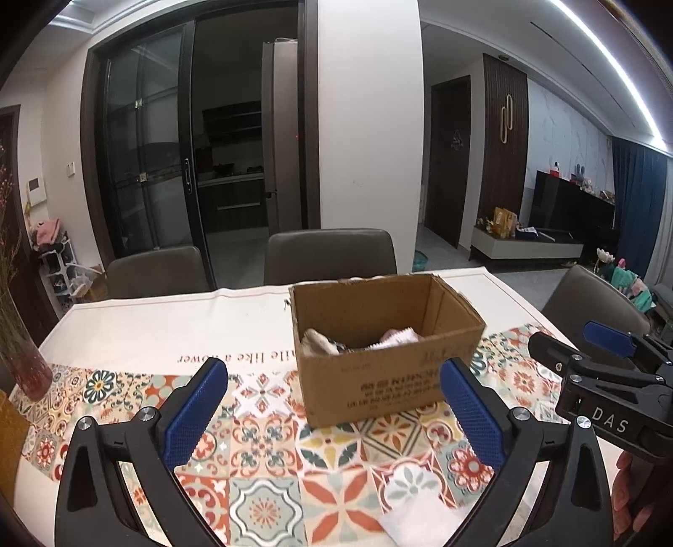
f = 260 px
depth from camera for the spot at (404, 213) approx. 1455 mm
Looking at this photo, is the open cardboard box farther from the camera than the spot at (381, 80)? no
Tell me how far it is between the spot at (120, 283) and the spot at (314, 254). approx. 630 mm
